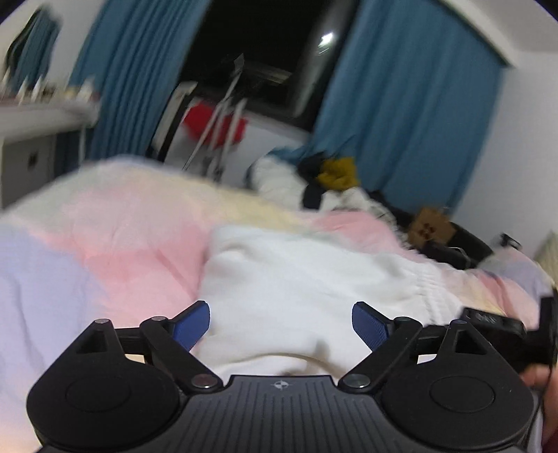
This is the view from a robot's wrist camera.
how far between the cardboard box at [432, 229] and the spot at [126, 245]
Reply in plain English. Between the cardboard box at [432, 229] and the spot at [126, 245], the distance is 188.0 cm.
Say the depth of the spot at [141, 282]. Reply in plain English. The spot at [141, 282] has a depth from the camera of 29.3 cm.
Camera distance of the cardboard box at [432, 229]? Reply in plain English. The camera depth at the cardboard box at [432, 229] is 166.8 cm.
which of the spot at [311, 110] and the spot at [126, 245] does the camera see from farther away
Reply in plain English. Comparing how far the spot at [311, 110] and the spot at [126, 245] are from the camera, the farther is the spot at [311, 110].
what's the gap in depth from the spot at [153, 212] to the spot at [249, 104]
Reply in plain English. The depth gap between the spot at [153, 212] and the farther spot at [249, 104] is 117.9 cm.
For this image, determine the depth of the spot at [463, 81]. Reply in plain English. The distance from the camera to the spot at [463, 81] is 141.3 cm.
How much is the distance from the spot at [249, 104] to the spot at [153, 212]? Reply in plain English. From the spot at [249, 104] to the spot at [153, 212] it is 147.1 cm.
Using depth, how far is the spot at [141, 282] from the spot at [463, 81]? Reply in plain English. The distance separating the spot at [141, 282] and the spot at [463, 81] is roughly 239.6 cm.
